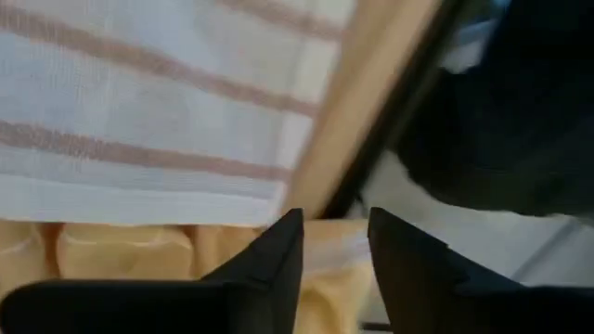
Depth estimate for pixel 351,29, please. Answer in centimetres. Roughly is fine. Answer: Estimated at 12 centimetres.
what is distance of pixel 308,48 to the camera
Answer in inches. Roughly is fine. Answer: That's 5 inches.
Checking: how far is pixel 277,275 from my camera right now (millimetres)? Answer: Close to 64 millimetres.
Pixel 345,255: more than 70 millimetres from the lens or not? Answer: yes
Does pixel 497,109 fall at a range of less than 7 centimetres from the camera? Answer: no
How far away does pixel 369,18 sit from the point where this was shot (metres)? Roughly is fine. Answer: 0.12 metres from the camera.
